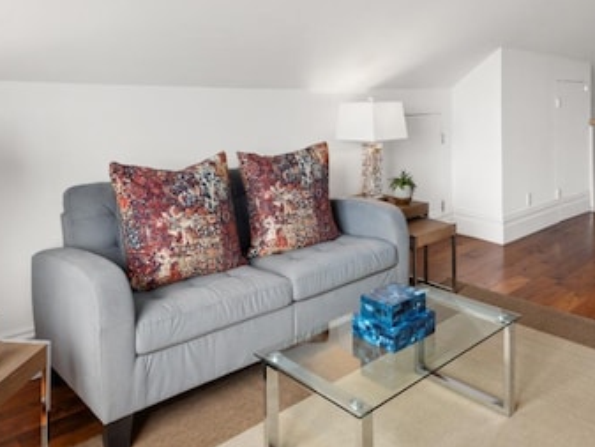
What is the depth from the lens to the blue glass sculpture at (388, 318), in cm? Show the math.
Edge pixels: (353, 346), (435, 313)
True span across the line of sight ≈ 31.8 cm
Span in the image = √((435 − 353)² + (346 − 313)²) = 88 px
Focal length ≈ 550 px
Depth = focal length × true span ÷ span in the image = 550 × 31.8 ÷ 88 = 198.8 cm
